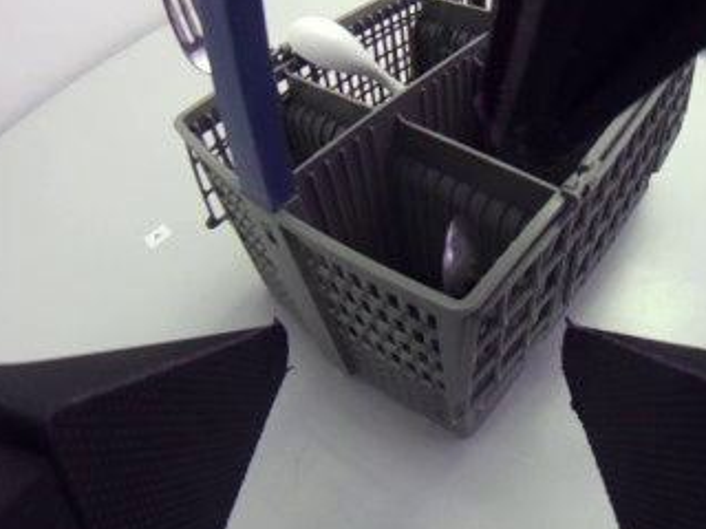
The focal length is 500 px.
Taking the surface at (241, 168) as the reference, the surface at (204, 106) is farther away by 6 centimetres.
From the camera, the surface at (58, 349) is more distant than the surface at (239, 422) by 20 centimetres.
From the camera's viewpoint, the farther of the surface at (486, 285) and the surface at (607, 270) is the surface at (607, 270).
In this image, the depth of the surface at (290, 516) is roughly 20 centimetres.
